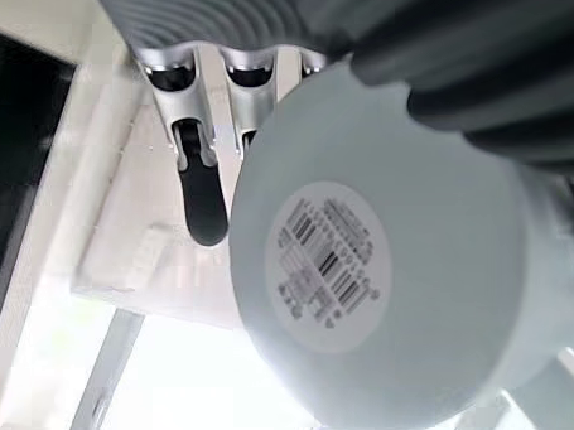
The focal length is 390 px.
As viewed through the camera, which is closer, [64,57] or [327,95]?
[327,95]

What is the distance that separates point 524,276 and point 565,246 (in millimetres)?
10

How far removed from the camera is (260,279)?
10.5 cm

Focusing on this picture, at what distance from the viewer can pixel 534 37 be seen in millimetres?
46

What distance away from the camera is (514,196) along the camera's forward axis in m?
0.06

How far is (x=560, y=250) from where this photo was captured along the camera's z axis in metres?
0.06

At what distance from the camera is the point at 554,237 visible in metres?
0.06

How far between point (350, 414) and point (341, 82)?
7.3 centimetres

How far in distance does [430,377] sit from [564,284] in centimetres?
3.0

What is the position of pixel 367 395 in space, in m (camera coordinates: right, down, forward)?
(0.017, 0.038, 0.080)

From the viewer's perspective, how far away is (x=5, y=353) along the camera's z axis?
2.385ft

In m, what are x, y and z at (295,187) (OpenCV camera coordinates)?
(0.002, -0.007, 0.094)

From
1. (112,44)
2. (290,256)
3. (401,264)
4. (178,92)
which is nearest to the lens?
(401,264)

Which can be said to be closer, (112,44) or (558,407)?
(558,407)

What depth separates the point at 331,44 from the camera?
3.25 inches

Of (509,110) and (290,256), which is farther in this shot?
(290,256)

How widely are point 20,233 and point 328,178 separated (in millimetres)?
769

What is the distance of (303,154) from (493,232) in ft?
0.15

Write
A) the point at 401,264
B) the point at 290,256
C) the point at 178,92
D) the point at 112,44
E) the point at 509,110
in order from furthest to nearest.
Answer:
the point at 112,44, the point at 178,92, the point at 290,256, the point at 401,264, the point at 509,110

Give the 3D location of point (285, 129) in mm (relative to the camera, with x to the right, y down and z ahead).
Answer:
(0, -21, 96)

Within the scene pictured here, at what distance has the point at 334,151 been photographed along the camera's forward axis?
0.09m

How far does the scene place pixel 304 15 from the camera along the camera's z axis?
0.210 feet
